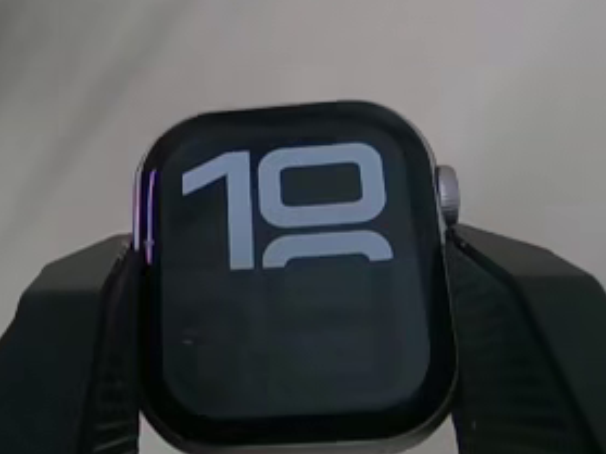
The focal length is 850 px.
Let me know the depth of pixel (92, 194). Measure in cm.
Somewhere near 26.4 cm.
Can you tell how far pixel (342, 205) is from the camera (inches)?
Pixel (342, 205) sits about 3.7 in away.
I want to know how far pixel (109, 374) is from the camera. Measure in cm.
Roughly 7.5 cm.
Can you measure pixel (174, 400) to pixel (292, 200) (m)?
About 0.025 m, straight-line.
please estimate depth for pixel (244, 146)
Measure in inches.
Estimated at 3.8 in.
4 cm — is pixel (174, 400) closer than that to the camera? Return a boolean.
False
